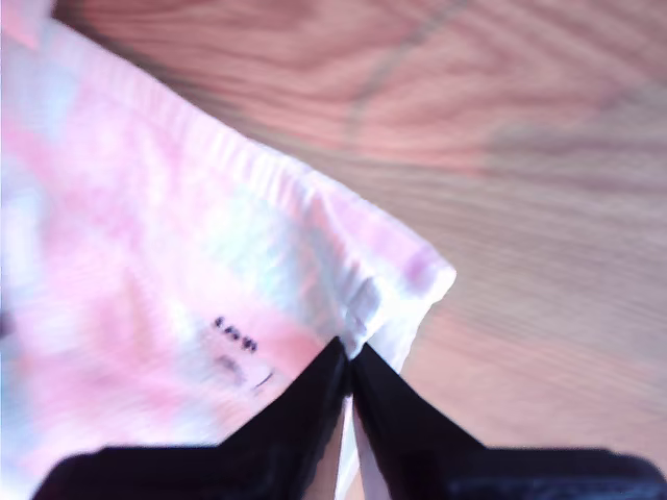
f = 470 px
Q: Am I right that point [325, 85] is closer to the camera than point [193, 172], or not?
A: yep
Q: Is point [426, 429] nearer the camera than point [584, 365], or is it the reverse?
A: point [426, 429]
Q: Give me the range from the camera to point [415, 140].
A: 14.7 cm
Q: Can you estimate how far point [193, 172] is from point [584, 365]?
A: 15.0 cm
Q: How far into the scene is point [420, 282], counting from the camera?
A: 15.2 cm
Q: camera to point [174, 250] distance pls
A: 18.6 cm
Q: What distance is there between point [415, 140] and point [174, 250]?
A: 10.3 cm
